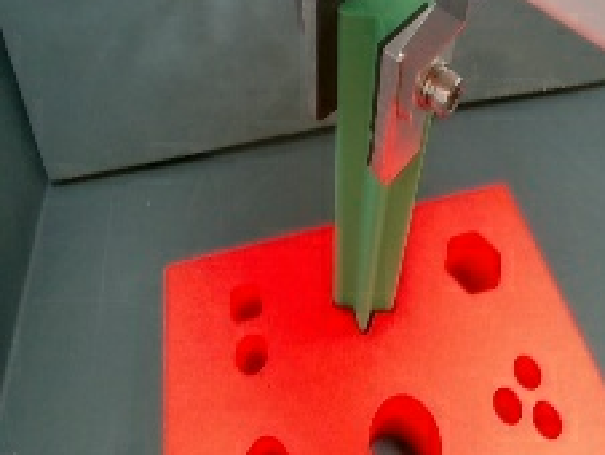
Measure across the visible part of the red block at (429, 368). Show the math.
Actual span ~ 23.6 cm
Opposite edges: (164, 368), (595, 368)
Span in pixels = 595 - 164 = 431 px
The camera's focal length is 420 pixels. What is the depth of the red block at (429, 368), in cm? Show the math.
Distance from the camera = focal length * actual span / span in pixels = 420 * 23.6 / 431 = 23.0 cm
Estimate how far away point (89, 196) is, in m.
0.347
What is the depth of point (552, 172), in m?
0.369
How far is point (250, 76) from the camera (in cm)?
36.2
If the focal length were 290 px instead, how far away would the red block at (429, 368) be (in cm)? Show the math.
Distance from the camera = focal length * actual span / span in pixels = 290 * 23.6 / 431 = 15.9 cm
